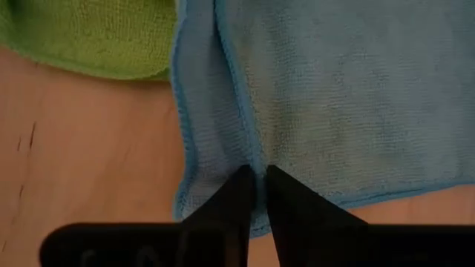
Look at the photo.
**Question:** Are my finger tips less than 10cm off from the blue towel seen at (323, 89)? Format: JSON
**Answer:** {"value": true}

